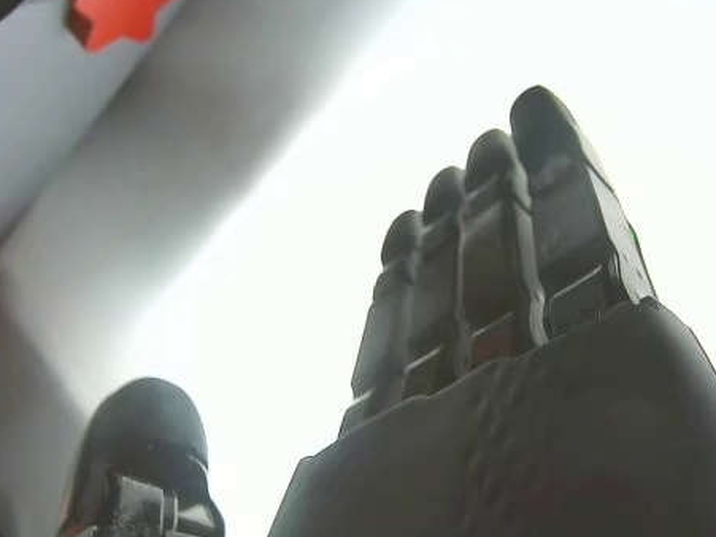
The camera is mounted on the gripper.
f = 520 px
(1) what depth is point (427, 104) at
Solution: Point (427, 104) sits about 33.7 cm away.
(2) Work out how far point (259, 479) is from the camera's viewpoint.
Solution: Roughly 43.1 cm.
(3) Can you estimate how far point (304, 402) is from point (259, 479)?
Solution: 8.2 cm or so.
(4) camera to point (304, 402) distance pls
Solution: Somewhere near 41.2 cm.
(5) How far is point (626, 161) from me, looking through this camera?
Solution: Approximately 31.1 cm.
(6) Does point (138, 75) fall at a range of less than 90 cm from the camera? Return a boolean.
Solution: true
